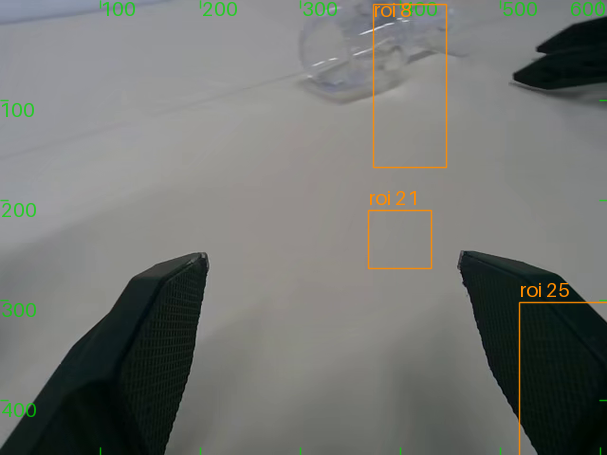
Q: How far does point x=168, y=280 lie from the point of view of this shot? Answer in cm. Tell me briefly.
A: Roughly 7.7 cm.
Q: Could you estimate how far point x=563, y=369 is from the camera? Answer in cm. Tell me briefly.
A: 6.4 cm or so.
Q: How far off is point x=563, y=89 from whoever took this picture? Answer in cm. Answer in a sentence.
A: That's 31.9 cm.
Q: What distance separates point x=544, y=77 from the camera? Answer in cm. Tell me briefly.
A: About 30.6 cm from the camera.
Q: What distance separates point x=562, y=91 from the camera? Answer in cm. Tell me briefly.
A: 31.6 cm.
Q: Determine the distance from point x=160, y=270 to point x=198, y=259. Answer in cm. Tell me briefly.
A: Approximately 1.3 cm.
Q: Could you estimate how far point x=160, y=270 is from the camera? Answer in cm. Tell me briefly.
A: Estimated at 8.5 cm.
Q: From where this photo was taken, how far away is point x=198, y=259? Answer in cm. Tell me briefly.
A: 9.7 cm or so.
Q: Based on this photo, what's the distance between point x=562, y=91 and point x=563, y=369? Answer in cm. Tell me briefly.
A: Best guess: 33.7 cm.
